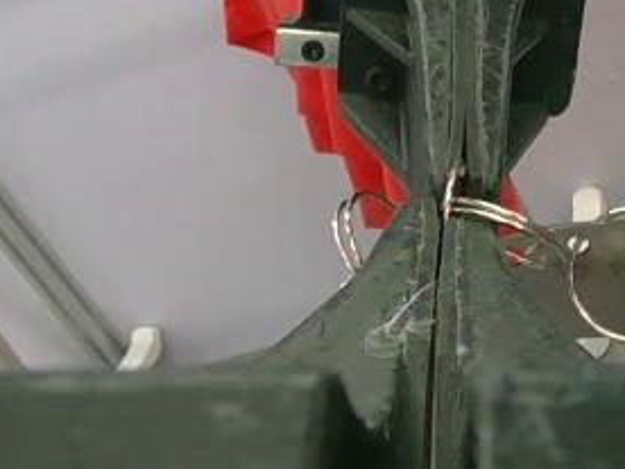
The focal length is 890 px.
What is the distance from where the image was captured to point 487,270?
111 millimetres

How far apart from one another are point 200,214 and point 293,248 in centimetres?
10.5

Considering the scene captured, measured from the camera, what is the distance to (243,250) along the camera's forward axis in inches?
39.22

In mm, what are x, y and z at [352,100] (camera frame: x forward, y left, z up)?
(217, -10, 33)

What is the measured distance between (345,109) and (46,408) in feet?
0.60

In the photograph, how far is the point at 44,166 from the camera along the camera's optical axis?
984 mm

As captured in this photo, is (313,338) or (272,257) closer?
(313,338)

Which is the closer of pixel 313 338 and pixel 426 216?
pixel 313 338

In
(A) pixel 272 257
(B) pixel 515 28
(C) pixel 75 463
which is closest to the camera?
(C) pixel 75 463

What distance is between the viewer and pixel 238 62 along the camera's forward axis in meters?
0.86

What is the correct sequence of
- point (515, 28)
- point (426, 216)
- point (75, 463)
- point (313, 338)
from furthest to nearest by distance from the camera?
point (515, 28) → point (426, 216) → point (313, 338) → point (75, 463)

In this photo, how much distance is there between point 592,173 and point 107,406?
2.834 ft

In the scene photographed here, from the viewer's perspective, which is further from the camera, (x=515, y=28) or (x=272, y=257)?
(x=272, y=257)

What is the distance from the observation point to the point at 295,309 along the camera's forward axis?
1030 mm

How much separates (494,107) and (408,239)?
0.04 m

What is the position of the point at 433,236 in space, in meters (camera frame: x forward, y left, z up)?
(0.126, -0.017, 0.000)

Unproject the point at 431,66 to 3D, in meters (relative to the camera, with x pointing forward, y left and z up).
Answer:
(0.159, -0.022, 0.031)

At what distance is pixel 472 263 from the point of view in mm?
113

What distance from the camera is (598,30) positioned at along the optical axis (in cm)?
76.2

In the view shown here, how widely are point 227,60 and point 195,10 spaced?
0.183ft

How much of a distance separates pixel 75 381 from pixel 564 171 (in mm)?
860

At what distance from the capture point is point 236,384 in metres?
0.04

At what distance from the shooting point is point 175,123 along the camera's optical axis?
91.5cm
